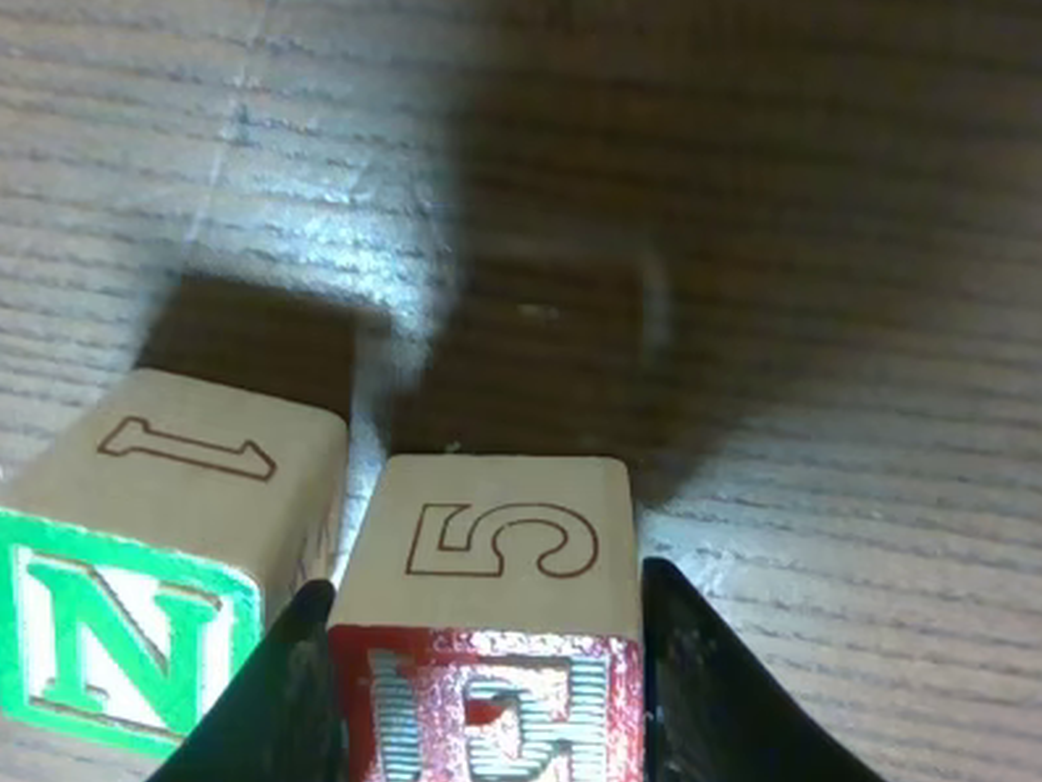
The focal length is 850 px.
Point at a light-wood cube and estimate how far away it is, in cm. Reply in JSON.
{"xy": [156, 534], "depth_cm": 8.4}
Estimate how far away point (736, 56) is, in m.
0.084
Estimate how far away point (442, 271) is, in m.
0.097
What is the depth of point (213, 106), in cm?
9.4
